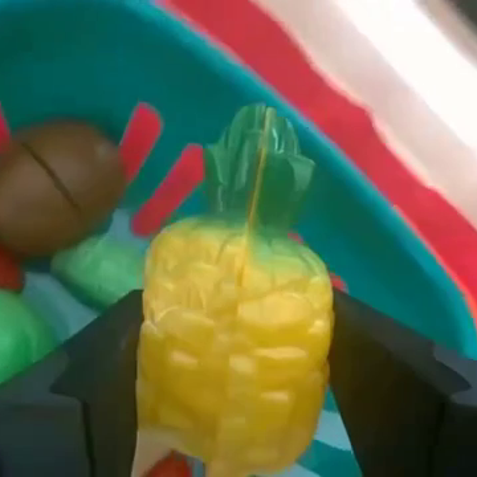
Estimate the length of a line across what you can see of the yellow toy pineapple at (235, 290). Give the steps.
True span ≈ 3.9 cm
Edge pixels: (145, 283), (331, 298)
Span in pixels = √((331 − 145)² + (298 − 283)²) = 187 px
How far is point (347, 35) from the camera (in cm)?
30.8
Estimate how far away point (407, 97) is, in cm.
31.0
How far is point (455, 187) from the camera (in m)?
0.303
